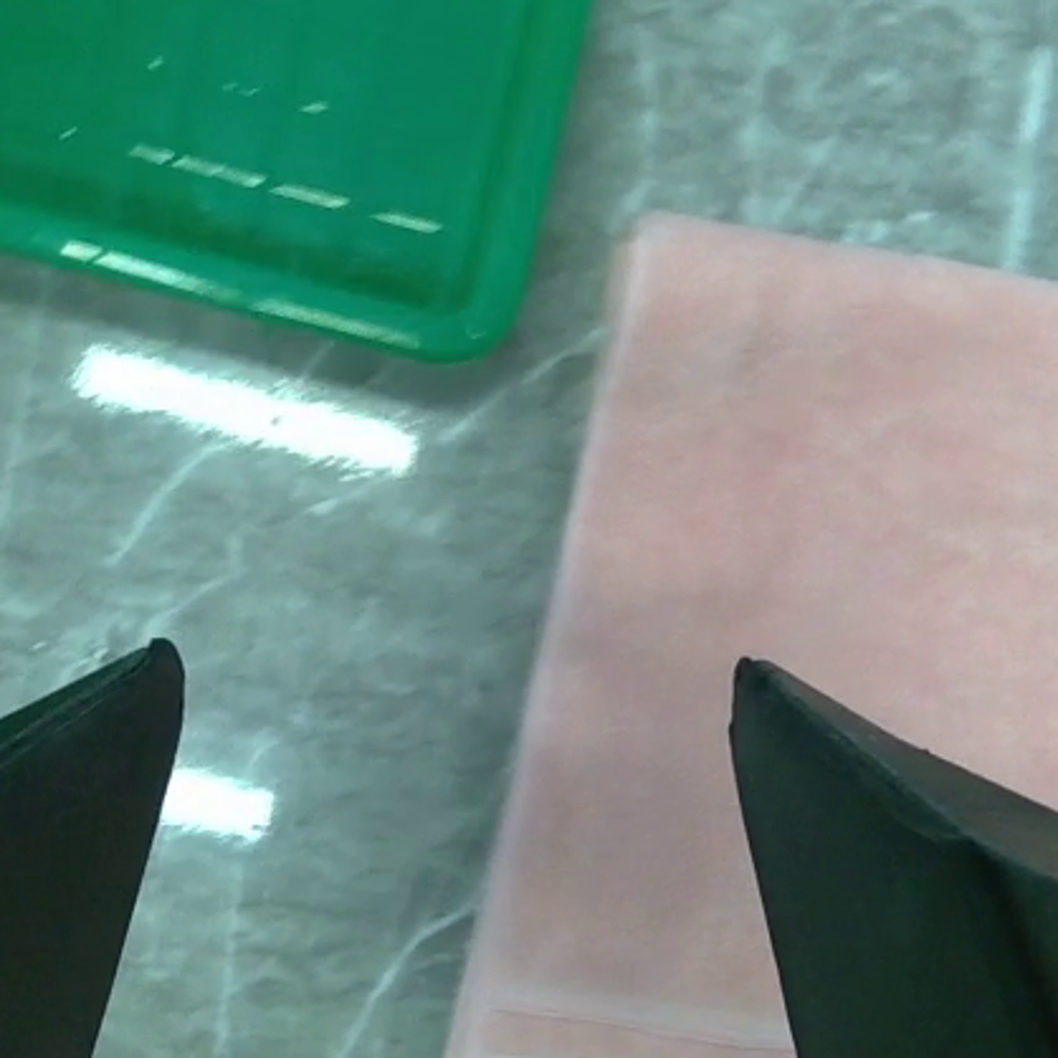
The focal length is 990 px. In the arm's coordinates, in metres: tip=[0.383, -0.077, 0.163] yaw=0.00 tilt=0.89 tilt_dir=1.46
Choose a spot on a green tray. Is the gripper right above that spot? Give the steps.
Green tray: at (279, 132)
Where the gripper would land: (411, 619)
Offset right in the picture: about -0.040 m
Offset up in the picture: about 0.141 m
Picture right, in the arm's axes = (cos(yaw), sin(yaw)) = (cos(0.00), sin(0.00)) = (1.000, 0.000)
Picture up, in the arm's axes = (-sin(yaw), cos(yaw)) = (0.000, 1.000)
Move = offset right * picture right + offset up * picture up = -0.040 * (1.000, 0.000) + 0.141 * (0.000, 1.000) = (-0.040, 0.141) m
Target = tip + move = (0.383, -0.077) + (-0.040, 0.141) = (0.343, 0.064) m
Length of the move = sqrt((-0.040)^2 + 0.141^2) = 0.147 m
Lined up (within 0.02 m)? 0.147 >= 0.02, so no
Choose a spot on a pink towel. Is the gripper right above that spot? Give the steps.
Pink towel: at (988, 502)
Where the gripper would land: (411, 619)
Offset right in the picture: about 0.183 m
Offset up in the picture: about 0.037 m
Picture right, in the arm's axes = (cos(yaw), sin(yaw)) = (cos(0.00), sin(0.00)) = (1.000, 0.000)
Picture up, in the arm's axes = (-sin(yaw), cos(yaw)) = (0.000, 1.000)
Move = offset right * picture right + offset up * picture up = 0.183 * (1.000, 0.000) + 0.037 * (0.000, 1.000) = (0.183, 0.037) m
Target = tip + move = (0.383, -0.077) + (0.183, 0.037) = (0.566, -0.040) m
Length of the move = sqrt(0.183^2 + 0.037^2) = 0.187 m
Lined up (within 0.02 m)? 0.187 >= 0.02, so no
